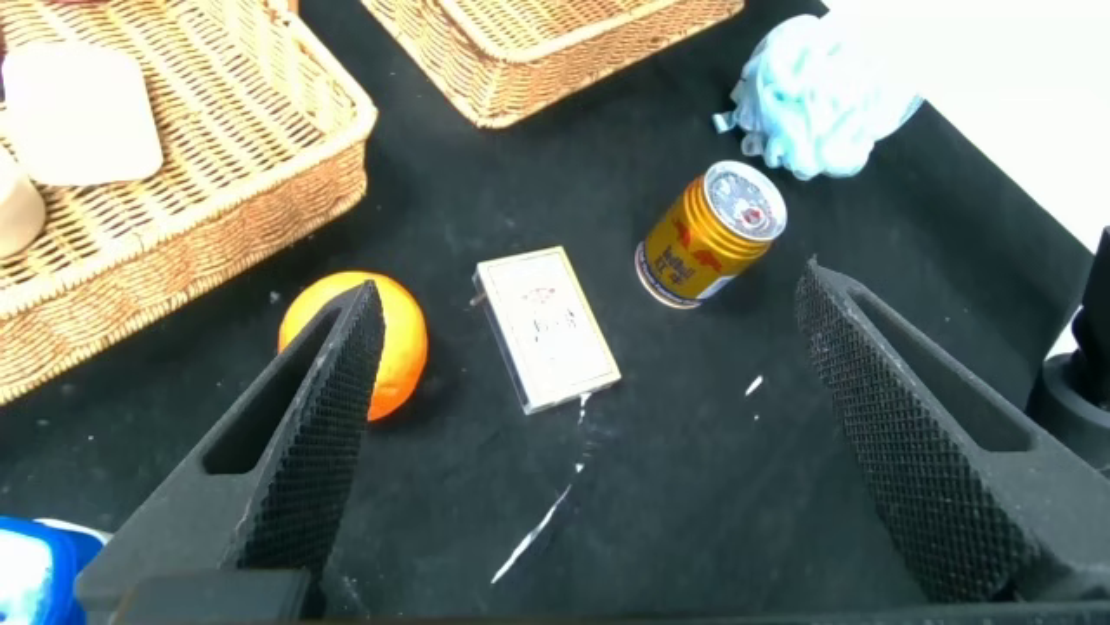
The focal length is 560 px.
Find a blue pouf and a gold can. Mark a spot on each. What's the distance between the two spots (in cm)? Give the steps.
Blue pouf: pixel (824, 96), depth ≈ 44.5 cm
Gold can: pixel (710, 235), depth ≈ 34.6 cm
Difference across the image ≈ 17.4 cm
Depth difference = 44.5 - 34.6 = 9.9 cm
Total distance = √(difference across the image² + depth difference²) = √(17.4² + 9.9²) = 20.0 cm
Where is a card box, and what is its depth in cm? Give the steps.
Position in the image: (547, 327)
Edges: (519, 254), (574, 398)
Apparent span = √((574 - 519)² + (398 - 254)²) = 154 px
Actual span ≈ 9.9 cm
Distance from the camera = focal length × actual span / apparent span = 560 × 9.9 / 154 = 36.0 cm
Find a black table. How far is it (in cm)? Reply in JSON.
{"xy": [729, 469], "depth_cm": 36.2}
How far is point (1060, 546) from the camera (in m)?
0.06
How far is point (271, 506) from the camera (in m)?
0.07
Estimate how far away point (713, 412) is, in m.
0.38
